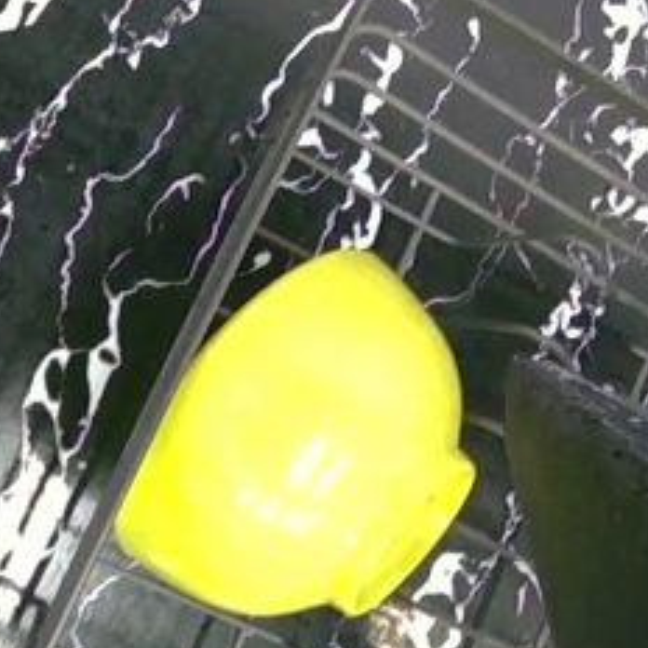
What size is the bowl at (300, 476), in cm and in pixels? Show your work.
Physical span ≈ 9.9 cm
Edges: (214, 605), (418, 299)
Span in the image = √((418 - 214)² + (605 - 299)²) = 368 px
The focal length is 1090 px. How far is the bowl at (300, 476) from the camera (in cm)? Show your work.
Distance from the camera = focal length · physical span / span in the image = 1090 · 9.9 / 368 = 29.3 cm
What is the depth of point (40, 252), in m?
0.370
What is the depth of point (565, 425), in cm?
12.9
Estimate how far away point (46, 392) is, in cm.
36.8
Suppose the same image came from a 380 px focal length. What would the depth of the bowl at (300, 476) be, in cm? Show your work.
Distance from the camera = focal length · physical span / span in the image = 380 · 9.9 / 368 = 10.2 cm
